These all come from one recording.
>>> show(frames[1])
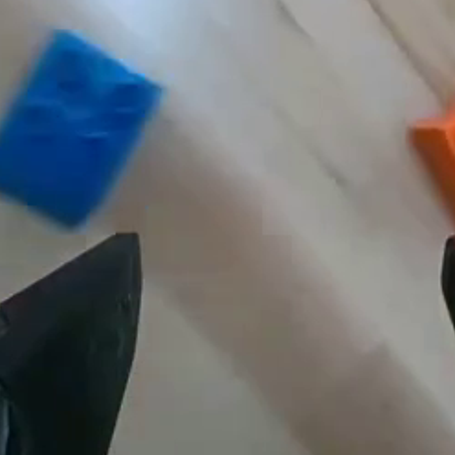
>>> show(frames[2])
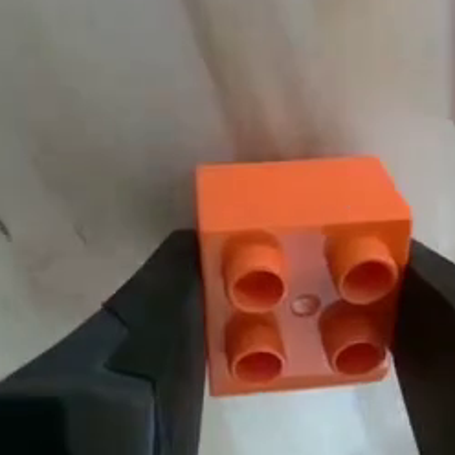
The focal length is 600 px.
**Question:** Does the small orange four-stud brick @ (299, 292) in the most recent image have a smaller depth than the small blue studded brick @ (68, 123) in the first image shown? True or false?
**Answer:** True

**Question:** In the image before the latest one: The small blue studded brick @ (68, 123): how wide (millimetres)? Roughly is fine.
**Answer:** 33 millimeters

